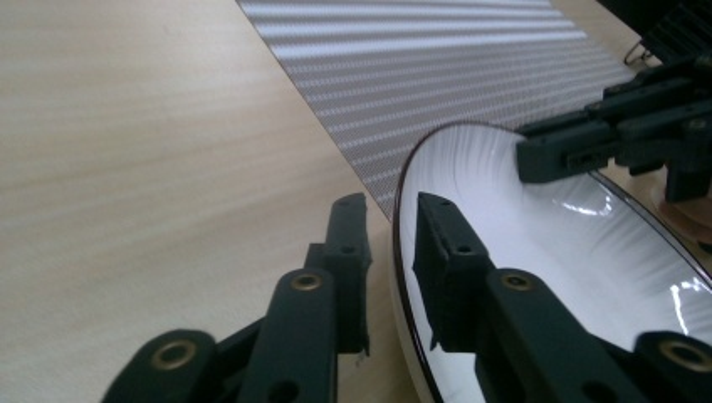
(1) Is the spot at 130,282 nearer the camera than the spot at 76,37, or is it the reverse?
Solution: the spot at 130,282
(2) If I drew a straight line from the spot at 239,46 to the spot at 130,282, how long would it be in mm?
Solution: roughly 157 mm
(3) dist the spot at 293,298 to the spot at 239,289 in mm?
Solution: roughly 88 mm
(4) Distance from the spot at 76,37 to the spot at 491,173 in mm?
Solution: roughly 225 mm
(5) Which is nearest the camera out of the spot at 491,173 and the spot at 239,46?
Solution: the spot at 491,173
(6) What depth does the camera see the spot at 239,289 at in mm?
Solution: roughly 144 mm
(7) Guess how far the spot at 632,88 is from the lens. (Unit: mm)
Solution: roughly 194 mm
